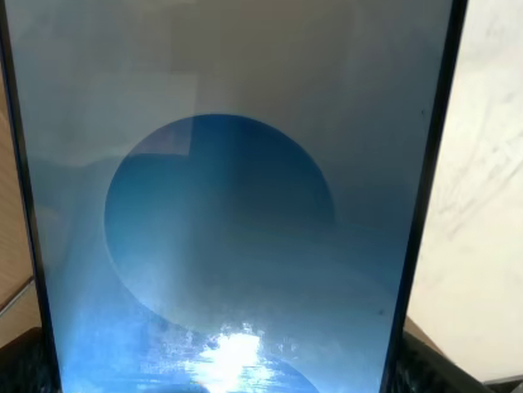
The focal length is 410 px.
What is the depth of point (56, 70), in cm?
7.1
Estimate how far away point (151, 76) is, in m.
0.071
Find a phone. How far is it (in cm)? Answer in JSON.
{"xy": [227, 103], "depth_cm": 7.2}
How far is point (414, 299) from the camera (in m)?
0.779
